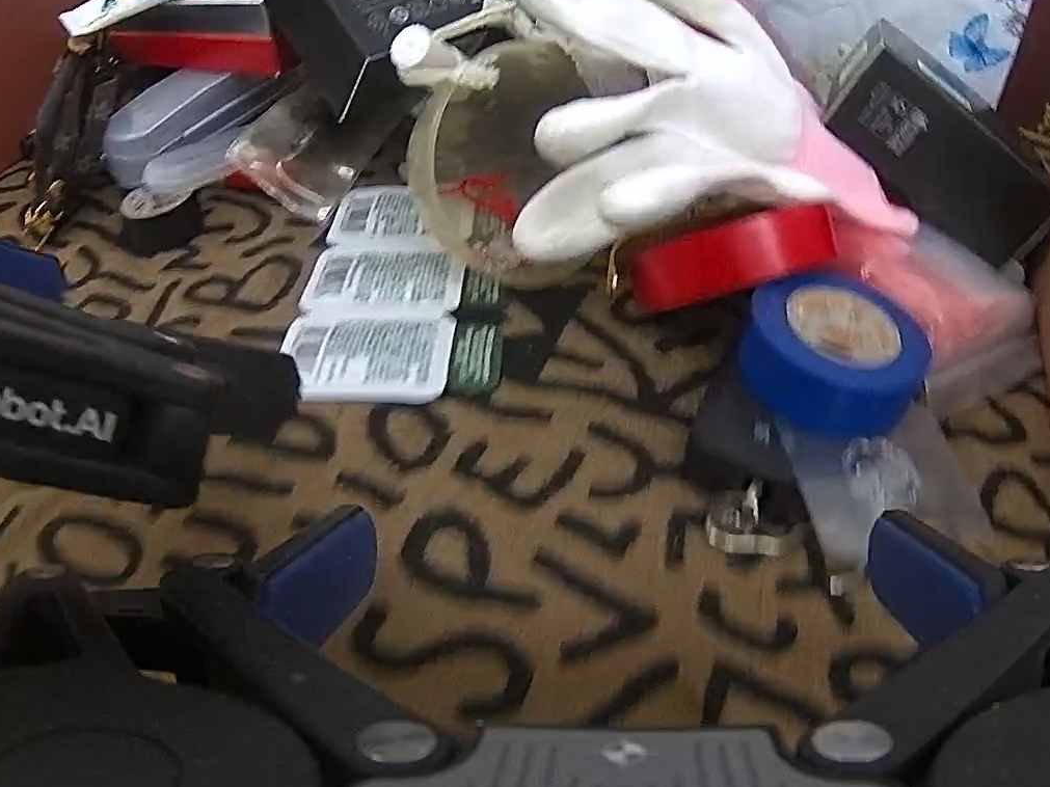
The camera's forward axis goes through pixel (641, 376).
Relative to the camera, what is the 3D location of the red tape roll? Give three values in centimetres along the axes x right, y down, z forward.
(3.1, -2.4, 23.3)

